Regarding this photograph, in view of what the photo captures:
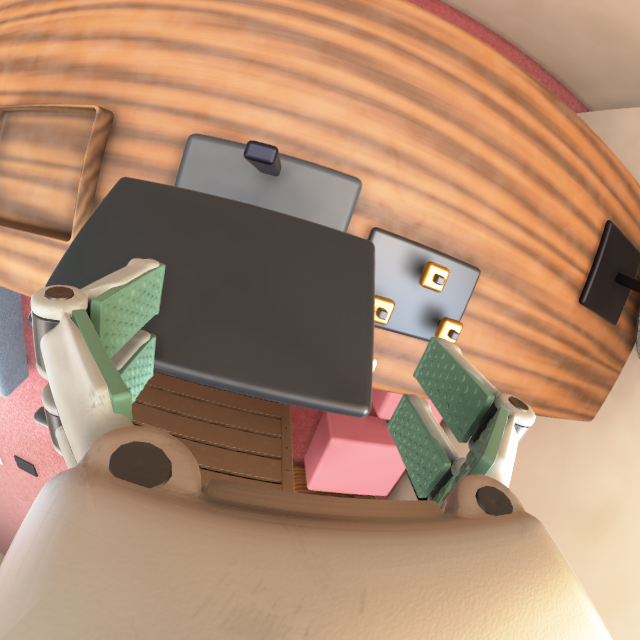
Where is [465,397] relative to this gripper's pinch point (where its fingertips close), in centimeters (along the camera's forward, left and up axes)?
(-2.7, -6.3, -1.1)

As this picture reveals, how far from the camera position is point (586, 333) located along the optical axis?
1.673ft

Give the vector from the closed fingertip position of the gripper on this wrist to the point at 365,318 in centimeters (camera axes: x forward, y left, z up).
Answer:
(6.2, -4.0, 1.7)

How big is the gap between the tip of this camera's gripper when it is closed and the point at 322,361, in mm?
42

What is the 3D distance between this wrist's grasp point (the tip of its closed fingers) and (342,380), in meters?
0.047

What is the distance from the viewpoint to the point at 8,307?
0.990 meters

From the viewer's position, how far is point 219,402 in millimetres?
840

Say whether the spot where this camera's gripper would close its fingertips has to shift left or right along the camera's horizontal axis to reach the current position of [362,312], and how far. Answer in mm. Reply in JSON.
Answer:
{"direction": "right", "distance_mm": 38}

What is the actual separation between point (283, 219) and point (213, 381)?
119 millimetres

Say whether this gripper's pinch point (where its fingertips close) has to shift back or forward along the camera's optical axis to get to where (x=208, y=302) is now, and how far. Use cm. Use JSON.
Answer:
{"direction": "forward", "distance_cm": 3.5}

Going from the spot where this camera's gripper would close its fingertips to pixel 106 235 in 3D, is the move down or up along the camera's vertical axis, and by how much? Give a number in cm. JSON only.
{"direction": "up", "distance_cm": 6.7}

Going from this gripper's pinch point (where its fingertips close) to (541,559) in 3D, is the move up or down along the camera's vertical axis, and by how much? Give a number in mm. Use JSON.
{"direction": "down", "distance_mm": 20}

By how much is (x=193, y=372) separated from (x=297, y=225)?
4.73 inches

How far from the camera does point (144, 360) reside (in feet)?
0.356

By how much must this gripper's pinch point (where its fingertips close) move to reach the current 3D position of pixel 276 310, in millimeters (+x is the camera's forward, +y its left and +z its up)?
(46, 11, 21)

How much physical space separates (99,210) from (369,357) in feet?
0.643

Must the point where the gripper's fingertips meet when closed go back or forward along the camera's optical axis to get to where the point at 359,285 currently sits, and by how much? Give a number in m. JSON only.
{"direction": "forward", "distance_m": 0.073}

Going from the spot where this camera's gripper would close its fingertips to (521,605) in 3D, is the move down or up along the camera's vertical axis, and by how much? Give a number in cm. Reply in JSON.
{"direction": "down", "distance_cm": 2.0}

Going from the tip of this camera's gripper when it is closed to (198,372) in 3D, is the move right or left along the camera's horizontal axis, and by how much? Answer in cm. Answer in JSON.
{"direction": "left", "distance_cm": 4.5}

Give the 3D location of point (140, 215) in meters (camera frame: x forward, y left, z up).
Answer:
(0.175, 0.115, 0.067)
